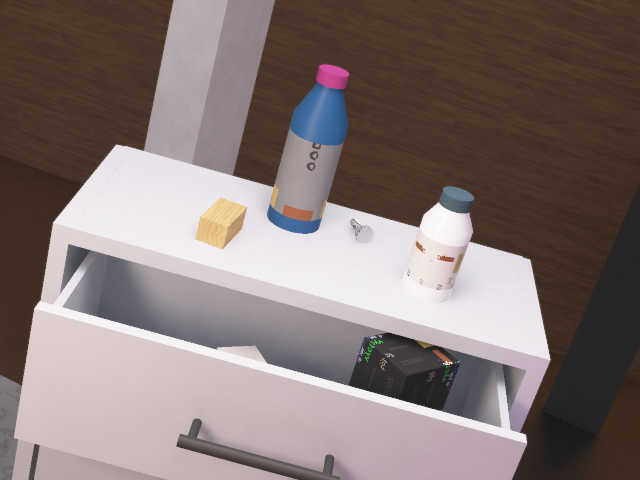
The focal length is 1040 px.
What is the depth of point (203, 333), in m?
1.09
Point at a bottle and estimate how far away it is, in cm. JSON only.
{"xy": [440, 247], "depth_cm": 96.5}
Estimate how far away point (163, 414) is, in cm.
87.9
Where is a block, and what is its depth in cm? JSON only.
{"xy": [221, 223], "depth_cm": 97.1}
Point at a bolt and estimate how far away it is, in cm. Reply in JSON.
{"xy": [362, 231], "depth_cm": 106.0}
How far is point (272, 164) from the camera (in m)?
3.95
